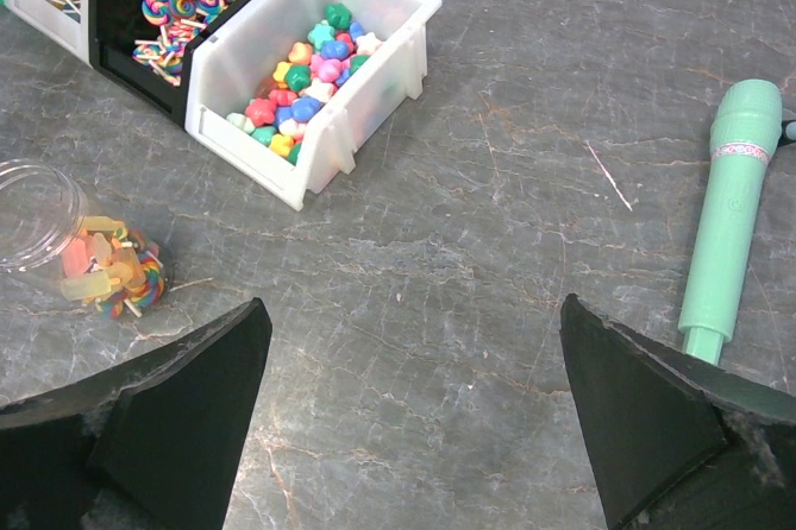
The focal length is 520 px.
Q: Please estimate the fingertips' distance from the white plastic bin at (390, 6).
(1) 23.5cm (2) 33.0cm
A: (2)
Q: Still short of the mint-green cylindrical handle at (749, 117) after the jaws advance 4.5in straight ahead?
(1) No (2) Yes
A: (2)
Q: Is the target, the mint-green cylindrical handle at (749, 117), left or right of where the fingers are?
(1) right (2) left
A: (1)
